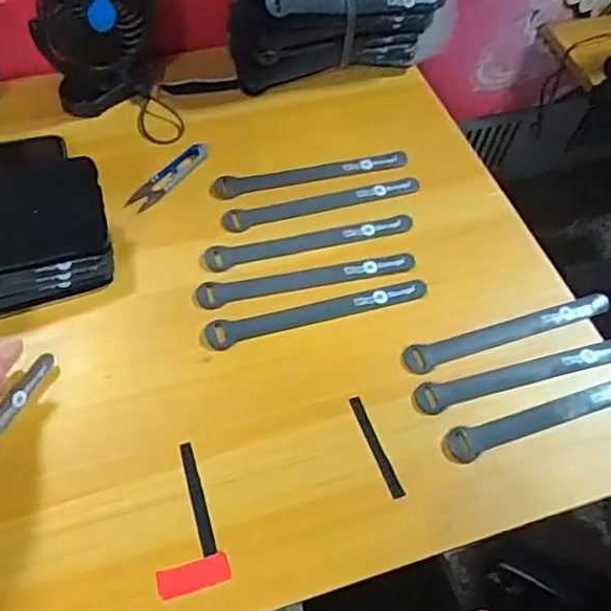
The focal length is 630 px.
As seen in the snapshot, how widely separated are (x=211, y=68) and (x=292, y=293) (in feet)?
1.053

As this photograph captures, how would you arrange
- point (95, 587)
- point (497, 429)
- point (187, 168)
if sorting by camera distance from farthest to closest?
point (187, 168), point (497, 429), point (95, 587)

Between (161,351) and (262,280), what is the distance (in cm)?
11.1

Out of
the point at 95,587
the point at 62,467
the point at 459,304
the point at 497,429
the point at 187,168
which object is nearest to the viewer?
the point at 95,587

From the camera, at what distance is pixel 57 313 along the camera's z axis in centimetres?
52.2

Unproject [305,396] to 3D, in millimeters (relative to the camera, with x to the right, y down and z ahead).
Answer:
(-2, 74, 500)

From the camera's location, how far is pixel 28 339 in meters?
0.505

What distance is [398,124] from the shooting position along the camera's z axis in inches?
26.27

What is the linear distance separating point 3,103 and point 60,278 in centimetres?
27.4

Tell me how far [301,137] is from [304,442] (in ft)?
1.101

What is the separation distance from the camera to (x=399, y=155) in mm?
658

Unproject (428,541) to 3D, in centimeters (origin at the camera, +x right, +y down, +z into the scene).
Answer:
(8.8, 17.3, 46.1)

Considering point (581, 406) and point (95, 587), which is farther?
point (581, 406)

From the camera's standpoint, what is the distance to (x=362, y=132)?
2.201 feet

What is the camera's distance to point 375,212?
61.8 cm

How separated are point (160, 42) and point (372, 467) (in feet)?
1.636

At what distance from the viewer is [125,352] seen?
0.514m

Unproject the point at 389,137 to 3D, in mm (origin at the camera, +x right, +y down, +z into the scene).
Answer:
(84, -172, 667)

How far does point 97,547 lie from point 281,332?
0.707 feet

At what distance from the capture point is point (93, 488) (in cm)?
44.9

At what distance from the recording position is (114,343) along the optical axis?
0.518 metres

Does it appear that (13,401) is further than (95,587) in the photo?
Yes

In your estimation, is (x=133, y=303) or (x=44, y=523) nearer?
(x=44, y=523)
